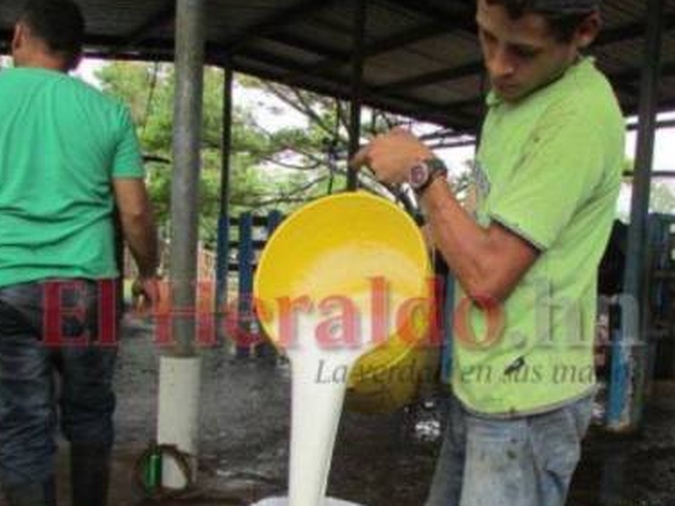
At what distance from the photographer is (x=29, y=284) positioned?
2.32 m

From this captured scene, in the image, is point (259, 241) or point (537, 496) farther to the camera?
point (259, 241)

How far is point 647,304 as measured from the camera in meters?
4.79

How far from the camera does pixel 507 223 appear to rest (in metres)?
1.23

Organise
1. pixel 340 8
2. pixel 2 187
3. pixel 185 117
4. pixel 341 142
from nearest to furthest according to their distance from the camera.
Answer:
pixel 2 187 < pixel 185 117 < pixel 340 8 < pixel 341 142

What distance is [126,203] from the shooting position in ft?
8.24

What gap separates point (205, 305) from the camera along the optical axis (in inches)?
370

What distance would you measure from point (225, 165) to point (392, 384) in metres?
8.79

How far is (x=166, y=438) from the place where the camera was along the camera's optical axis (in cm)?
331

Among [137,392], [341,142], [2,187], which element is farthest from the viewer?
[341,142]

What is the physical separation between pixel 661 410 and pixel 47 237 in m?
4.80

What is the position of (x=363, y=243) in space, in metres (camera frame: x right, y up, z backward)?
(0.06, 0.02, -1.79)

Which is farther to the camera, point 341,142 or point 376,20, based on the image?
point 341,142

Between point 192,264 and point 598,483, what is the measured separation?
2259 mm

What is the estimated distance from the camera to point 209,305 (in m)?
9.35

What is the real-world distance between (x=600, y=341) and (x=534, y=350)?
14.5ft

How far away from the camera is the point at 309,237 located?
176cm

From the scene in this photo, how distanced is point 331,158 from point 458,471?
783 centimetres

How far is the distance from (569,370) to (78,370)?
1658 millimetres

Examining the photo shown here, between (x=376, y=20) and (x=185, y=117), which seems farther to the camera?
(x=376, y=20)

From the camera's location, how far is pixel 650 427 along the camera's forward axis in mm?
4940

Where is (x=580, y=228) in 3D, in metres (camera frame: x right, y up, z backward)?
(0.44, 0.04, -1.36)

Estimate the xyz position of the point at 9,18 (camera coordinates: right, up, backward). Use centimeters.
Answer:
(-357, 256, -897)
